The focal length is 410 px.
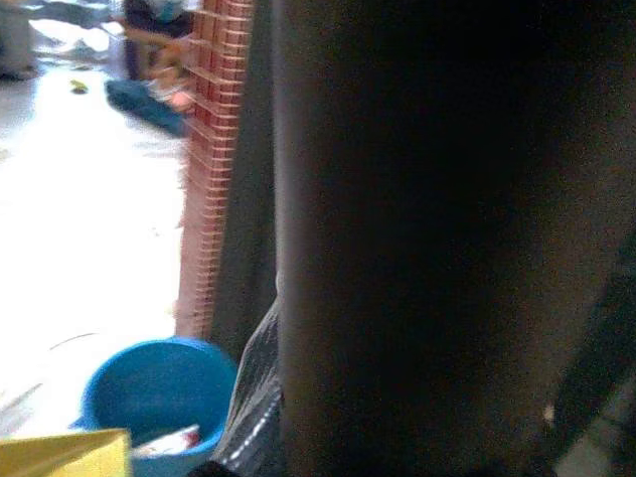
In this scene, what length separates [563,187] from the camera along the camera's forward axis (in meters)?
0.064

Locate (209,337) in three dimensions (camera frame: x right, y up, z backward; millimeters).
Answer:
(-235, -216, -896)

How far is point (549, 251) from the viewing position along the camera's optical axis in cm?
6.8

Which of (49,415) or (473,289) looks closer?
(473,289)

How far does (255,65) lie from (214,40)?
9.5 centimetres

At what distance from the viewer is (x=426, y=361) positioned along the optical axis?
76 mm

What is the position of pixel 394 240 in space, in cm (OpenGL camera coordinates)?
(1.3, 0.0, -6.8)

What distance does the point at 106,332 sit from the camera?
1082mm

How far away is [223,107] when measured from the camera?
0.669 m

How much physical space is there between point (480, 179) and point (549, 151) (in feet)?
0.036

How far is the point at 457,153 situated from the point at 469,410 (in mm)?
51

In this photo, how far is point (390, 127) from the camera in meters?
0.063

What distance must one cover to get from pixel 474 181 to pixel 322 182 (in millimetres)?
25

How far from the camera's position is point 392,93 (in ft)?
0.201

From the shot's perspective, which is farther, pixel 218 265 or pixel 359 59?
pixel 218 265

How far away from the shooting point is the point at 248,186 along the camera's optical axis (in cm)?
74.0
